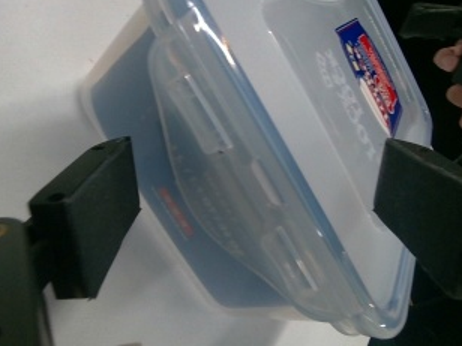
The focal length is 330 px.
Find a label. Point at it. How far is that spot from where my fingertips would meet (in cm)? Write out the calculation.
Where the fingertips would meet: pixel (249, 152), depth ≈ 10.8 cm
Label: pixel (365, 59), depth ≈ 14.1 cm
Forward = object depth - fingertip depth = 14.1 - 10.8 = 3.3 cm
Right of the fingertips ≈ 5.1 cm
Down from the fingertips ≈ -4.2 cm
Total distance = √(forward² + right² + down²) = √(3.3² + 5.1² + (-4.2)²) = 7.4 cm
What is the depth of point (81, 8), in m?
0.13
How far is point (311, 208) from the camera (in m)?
0.08
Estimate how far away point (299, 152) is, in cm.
8.4
